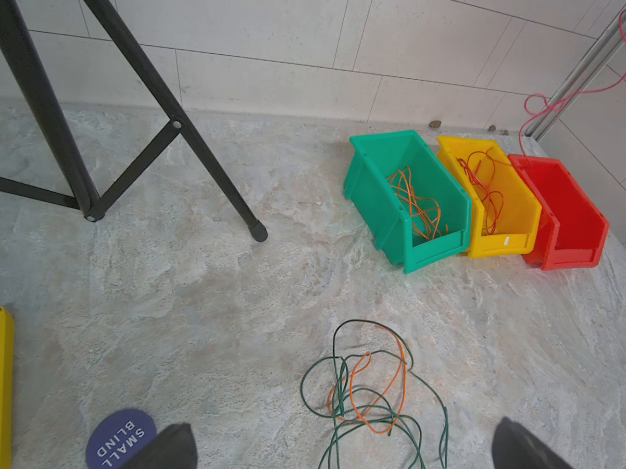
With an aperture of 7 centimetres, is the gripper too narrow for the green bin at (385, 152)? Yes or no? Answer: yes
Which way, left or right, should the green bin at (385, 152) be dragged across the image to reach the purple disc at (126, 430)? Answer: left
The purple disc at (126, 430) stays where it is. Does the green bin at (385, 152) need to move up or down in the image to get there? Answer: down
